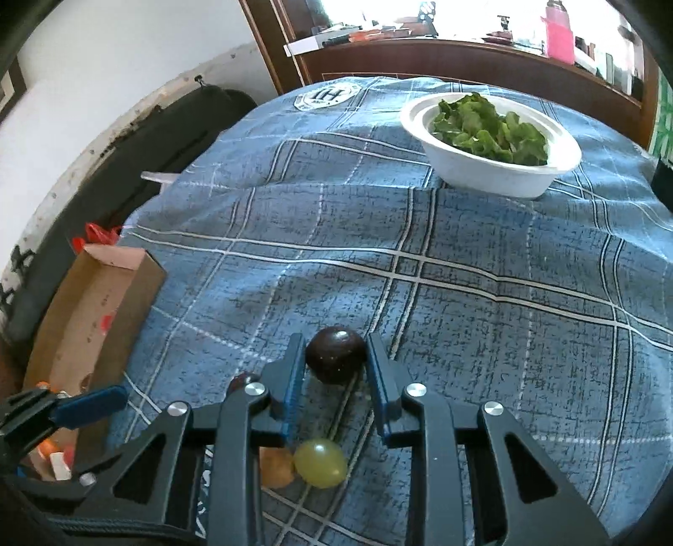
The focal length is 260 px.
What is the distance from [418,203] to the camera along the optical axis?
0.554 ft

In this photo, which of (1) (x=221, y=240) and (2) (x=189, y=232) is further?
(2) (x=189, y=232)

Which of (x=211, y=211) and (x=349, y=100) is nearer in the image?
(x=211, y=211)

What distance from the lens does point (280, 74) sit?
3.253 ft

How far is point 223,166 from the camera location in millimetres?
261

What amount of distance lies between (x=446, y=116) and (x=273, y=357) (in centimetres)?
22.9

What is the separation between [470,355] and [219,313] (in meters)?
0.162

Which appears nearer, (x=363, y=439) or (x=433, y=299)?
(x=363, y=439)

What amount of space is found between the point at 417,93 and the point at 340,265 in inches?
13.87

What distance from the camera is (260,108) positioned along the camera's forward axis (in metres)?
0.428

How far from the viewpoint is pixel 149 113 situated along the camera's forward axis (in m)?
0.820

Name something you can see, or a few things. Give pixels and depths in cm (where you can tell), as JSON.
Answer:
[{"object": "red plastic bag", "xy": [99, 233]}, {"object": "blue plaid cloth", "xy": [484, 294], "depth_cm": 12.9}]

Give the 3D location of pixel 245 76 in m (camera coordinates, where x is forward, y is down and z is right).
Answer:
(1.046, -1.104, -0.480)

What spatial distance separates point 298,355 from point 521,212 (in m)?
0.165

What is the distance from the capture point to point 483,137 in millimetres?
124

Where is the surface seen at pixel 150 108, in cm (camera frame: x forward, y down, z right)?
(81.5, -81.6, -88.2)

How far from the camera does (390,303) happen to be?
14.3 cm

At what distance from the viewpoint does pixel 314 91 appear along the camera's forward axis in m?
0.404
